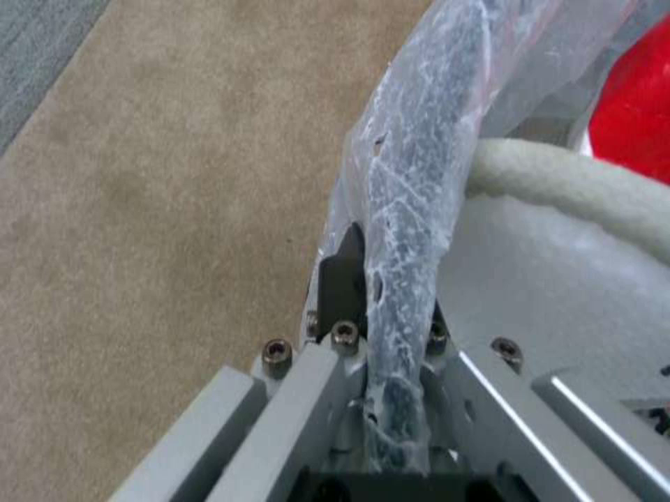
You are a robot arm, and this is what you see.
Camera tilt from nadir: 27°
